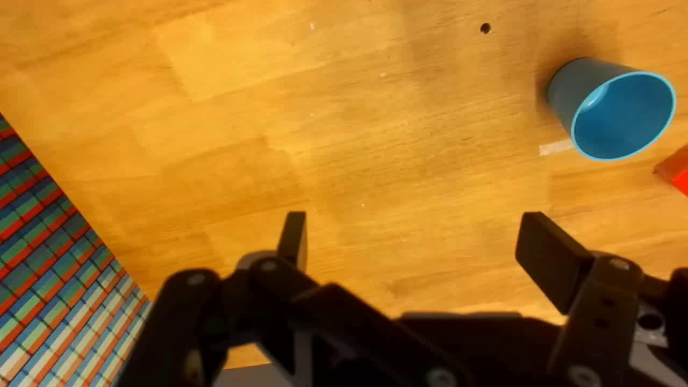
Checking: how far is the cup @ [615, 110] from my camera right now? 0.377 metres
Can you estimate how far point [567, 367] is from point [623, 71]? 0.339 metres
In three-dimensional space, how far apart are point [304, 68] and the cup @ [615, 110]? 0.304 metres
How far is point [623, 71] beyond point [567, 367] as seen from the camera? 0.251 metres
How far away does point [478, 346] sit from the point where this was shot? 0.085 metres
